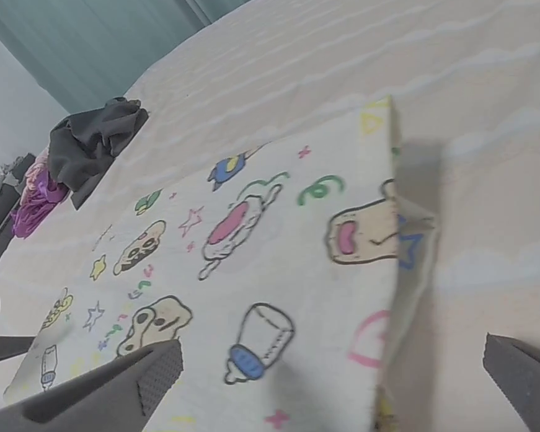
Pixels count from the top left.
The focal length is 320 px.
Please estimate how far the surface at (134, 328) lies from the surface at (173, 41). (Unit: centimeters) Answer in JSON. Answer: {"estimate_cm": 188.8}
Please estimate how far the surface at (178, 127) lies from the surface at (123, 89). (Unit: centimeters) Answer in JSON. Answer: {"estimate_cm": 196.0}
Please estimate how far the surface at (361, 382) lies from the surface at (250, 80). (Unit: centimeters) Answer in JSON. Answer: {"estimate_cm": 40.6}
Do you think the surface at (250, 80) or the surface at (139, 269) is closer to the camera? Answer in JSON. Answer: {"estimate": "surface at (139, 269)"}
Which lies at a shorter distance from the camera: the surface at (134, 328) or the surface at (361, 382)? Answer in JSON. Answer: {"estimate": "surface at (361, 382)"}
Which of the surface at (123, 89) or the surface at (178, 127) is the shorter distance from the camera? Answer in JSON. Answer: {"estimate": "surface at (178, 127)"}
